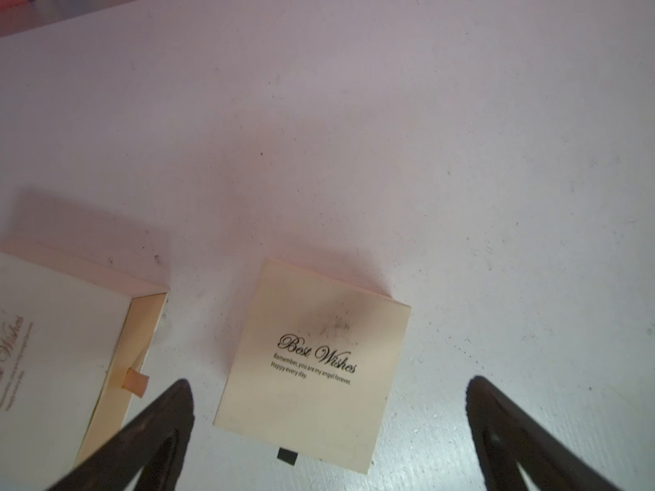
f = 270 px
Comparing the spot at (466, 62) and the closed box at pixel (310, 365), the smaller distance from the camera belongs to the closed box at pixel (310, 365).
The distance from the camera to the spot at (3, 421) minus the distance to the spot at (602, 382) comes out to -0.04m.
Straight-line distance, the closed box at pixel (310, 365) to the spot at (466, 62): 0.20m.
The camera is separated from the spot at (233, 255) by 0.17m.
